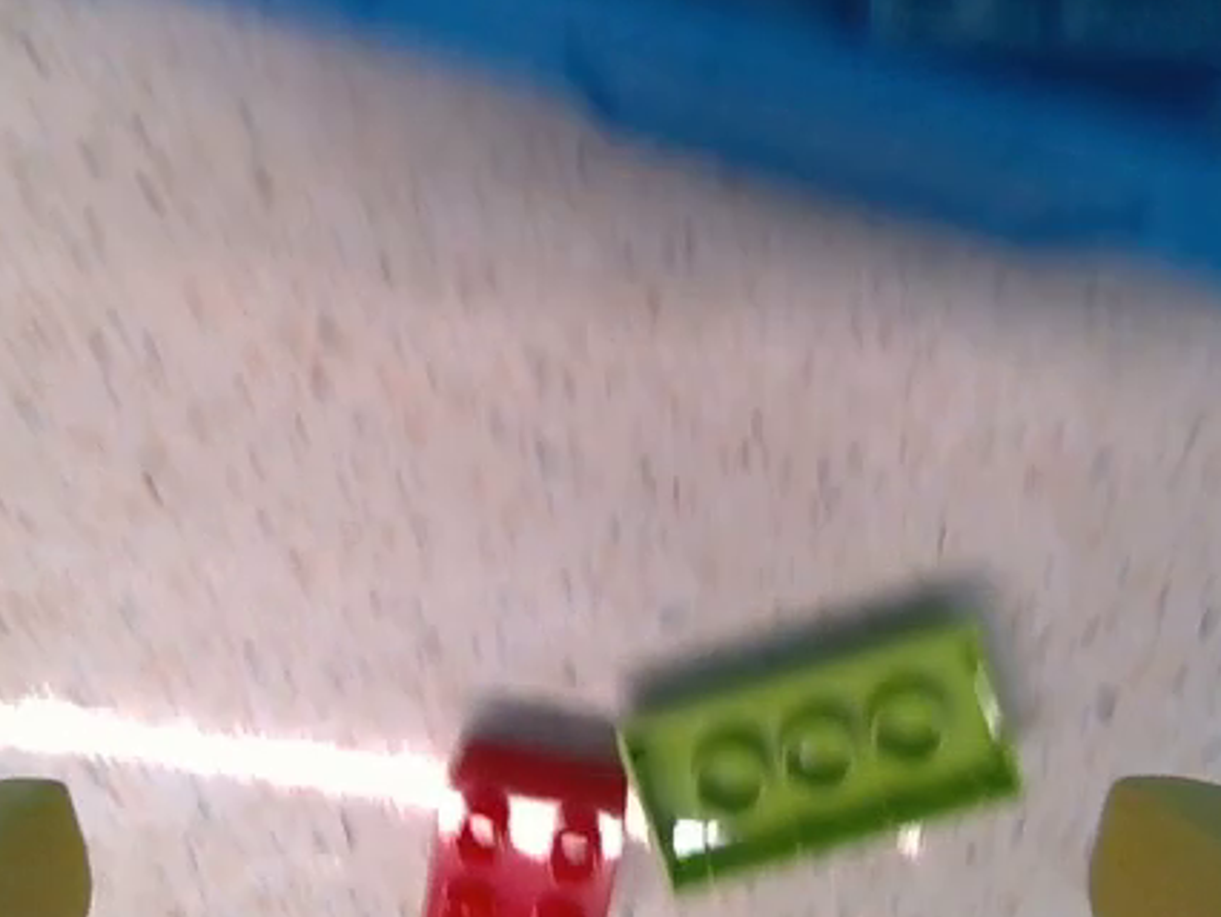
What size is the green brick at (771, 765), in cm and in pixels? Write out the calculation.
Physical span ≈ 6.4 cm
Edge pixels: (642, 802), (995, 702)
Span in the image = √((995 - 642)² + (802 - 702)²) = 367 px
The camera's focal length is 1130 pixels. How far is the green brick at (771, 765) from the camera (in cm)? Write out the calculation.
Depth = focal length × physical span / span in the image = 1130 × 6.4 / 367 = 19.7 cm
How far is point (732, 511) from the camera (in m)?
0.201
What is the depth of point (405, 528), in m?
0.206
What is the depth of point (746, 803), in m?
0.196
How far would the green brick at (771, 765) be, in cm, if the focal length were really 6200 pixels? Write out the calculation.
Depth = focal length × physical span / span in the image = 6200 × 6.4 / 367 = 108.1 cm
